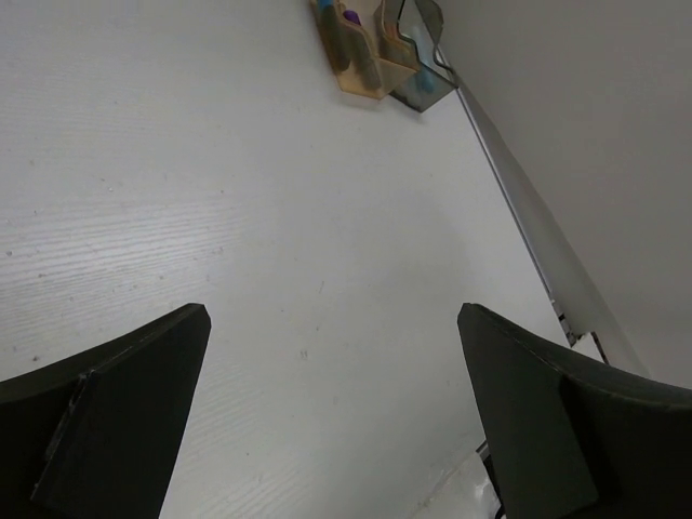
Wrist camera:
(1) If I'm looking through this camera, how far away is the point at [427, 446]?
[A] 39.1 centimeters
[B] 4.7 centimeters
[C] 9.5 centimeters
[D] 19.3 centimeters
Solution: A
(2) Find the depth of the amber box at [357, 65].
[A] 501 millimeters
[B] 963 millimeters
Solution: A
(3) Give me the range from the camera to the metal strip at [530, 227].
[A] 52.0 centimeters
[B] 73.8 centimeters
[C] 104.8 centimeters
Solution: B
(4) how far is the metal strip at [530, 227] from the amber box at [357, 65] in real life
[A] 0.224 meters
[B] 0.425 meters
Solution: B
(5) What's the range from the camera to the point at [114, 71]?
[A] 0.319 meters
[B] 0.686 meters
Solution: A
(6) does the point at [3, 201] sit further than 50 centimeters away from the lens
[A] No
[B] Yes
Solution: A
